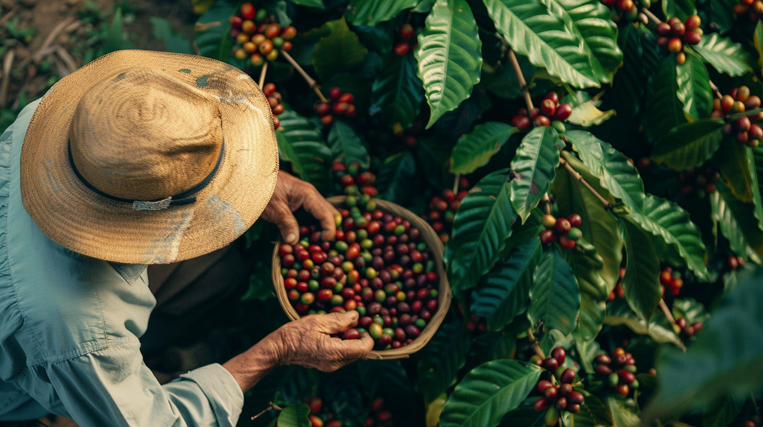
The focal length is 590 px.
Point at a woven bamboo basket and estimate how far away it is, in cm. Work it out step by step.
Pixel: (442, 286)
Endpoints: (272, 271), (449, 287)
Size in the image = sqrt((449 - 272)^2 + (287 - 271)^2) = 178 px
Physical size ≈ 29.3 cm
Distance = focal length * physical size / size in the image = 590 * 29.3 / 178 = 97.1 cm
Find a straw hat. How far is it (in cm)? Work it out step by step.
Pixel: (149, 158)
Endpoints: (21, 178), (275, 137)
Size in the image = sqrt((275 - 21)^2 + (178 - 137)^2) = 257 px
Physical size ≈ 30.7 cm
Distance = focal length * physical size / size in the image = 590 * 30.7 / 257 = 70.5 cm
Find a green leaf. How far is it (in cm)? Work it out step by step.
Pixel: (480, 230)
Endpoints: (455, 291), (503, 169)
Size in the image = sqrt((503 - 455)^2 + (291 - 169)^2) = 131 px
Physical size ≈ 20.0 cm
Distance = focal length * physical size / size in the image = 590 * 20.0 / 131 = 90.1 cm
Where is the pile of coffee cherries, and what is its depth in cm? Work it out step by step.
Pixel: (365, 274)
Endpoints: (281, 245), (437, 304)
Size in the image = sqrt((437 - 281)^2 + (304 - 245)^2) = 167 px
Physical size ≈ 28.4 cm
Distance = focal length * physical size / size in the image = 590 * 28.4 / 167 = 100.3 cm
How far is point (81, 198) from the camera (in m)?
0.695
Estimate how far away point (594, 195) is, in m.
0.922
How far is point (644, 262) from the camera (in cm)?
91.8
